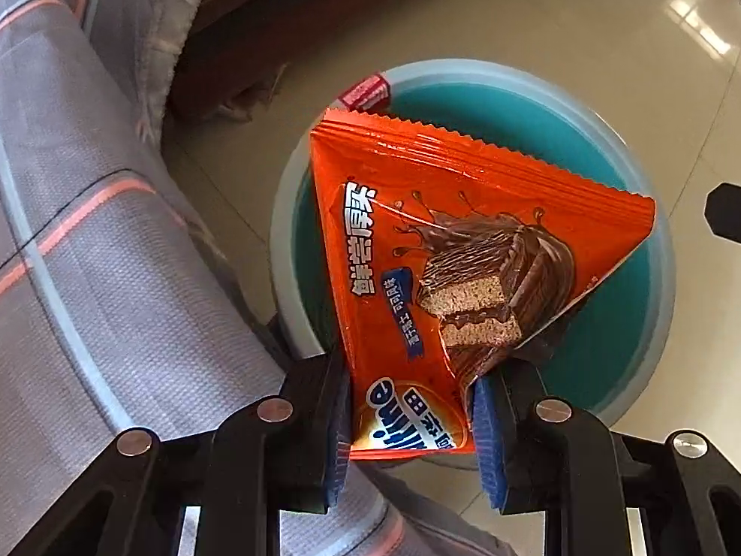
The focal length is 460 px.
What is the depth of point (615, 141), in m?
0.275
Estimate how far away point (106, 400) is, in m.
0.124
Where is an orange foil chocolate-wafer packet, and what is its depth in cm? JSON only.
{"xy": [457, 242], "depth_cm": 9.3}
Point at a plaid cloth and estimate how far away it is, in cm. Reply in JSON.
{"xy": [28, 266], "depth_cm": 13.3}
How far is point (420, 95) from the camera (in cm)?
27.5
